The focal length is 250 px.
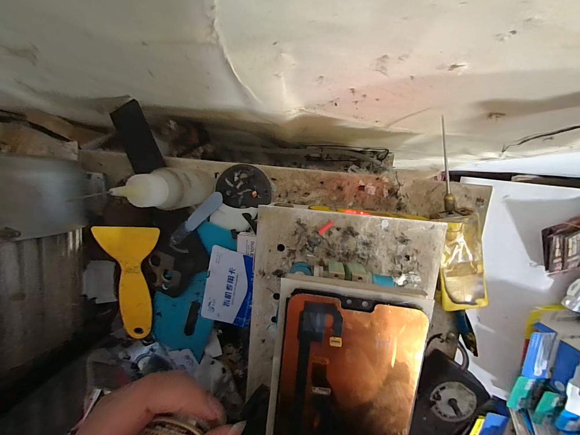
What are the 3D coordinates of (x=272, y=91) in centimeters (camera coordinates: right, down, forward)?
(-1.4, -10.1, 19.8)

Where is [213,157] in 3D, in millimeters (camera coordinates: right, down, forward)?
(-120, -93, 387)

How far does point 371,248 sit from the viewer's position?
0.178 metres

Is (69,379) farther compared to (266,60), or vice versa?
(69,379)

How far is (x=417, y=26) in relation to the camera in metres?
0.114

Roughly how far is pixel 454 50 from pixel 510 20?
0.029 metres

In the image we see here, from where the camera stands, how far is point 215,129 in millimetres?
348

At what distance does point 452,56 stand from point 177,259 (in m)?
0.276

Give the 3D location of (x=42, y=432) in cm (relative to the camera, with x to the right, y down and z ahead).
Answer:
(-20.9, 18.2, 21.0)

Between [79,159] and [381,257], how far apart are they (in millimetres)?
322

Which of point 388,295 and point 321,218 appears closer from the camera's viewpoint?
point 388,295

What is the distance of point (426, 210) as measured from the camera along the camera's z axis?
24.3 centimetres

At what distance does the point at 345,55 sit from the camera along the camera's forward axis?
14.2cm

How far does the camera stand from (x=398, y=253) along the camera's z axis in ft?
0.580

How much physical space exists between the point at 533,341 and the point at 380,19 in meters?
0.815

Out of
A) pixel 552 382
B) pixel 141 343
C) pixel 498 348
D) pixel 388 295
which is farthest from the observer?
pixel 498 348

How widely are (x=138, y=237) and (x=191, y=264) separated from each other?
0.057m

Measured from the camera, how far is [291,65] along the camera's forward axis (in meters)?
0.163

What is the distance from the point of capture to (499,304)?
2.277 feet

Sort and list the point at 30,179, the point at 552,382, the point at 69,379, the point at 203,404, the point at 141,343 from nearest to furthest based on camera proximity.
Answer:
the point at 203,404 < the point at 30,179 < the point at 69,379 < the point at 141,343 < the point at 552,382

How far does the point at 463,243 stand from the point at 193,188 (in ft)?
0.787

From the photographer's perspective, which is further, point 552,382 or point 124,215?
point 552,382

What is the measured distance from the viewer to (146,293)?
26.5cm
